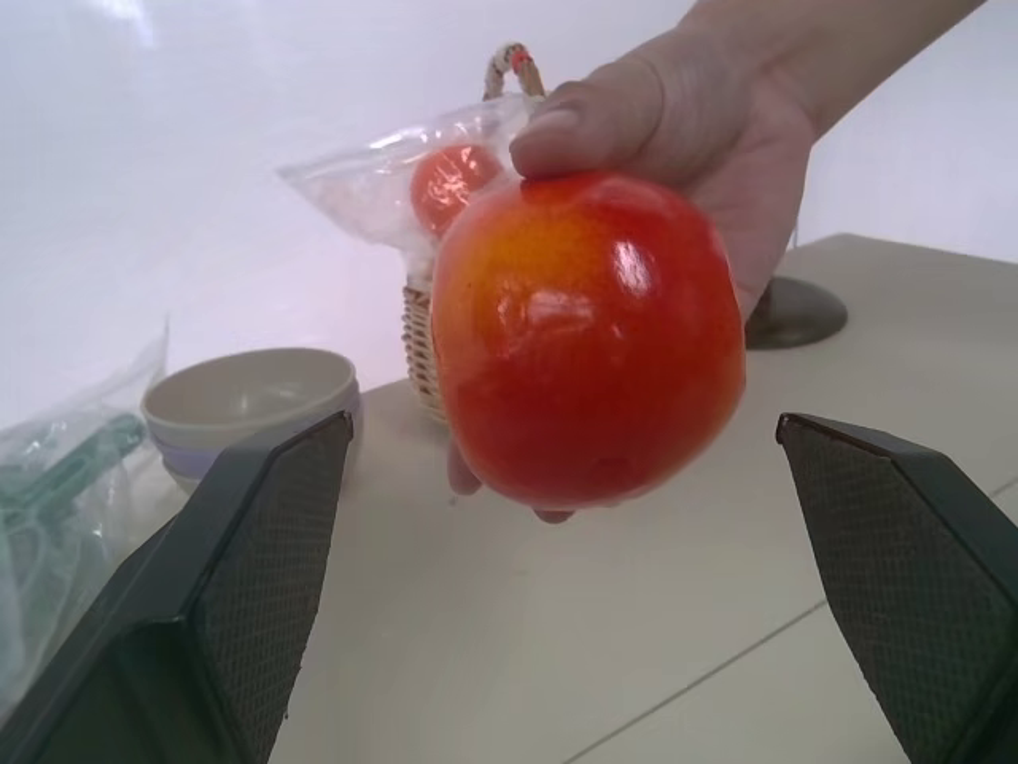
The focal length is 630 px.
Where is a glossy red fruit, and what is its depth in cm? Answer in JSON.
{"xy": [586, 338], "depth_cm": 10.2}
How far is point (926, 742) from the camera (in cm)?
6.9
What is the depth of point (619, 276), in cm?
10.3
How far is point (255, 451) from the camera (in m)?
0.080
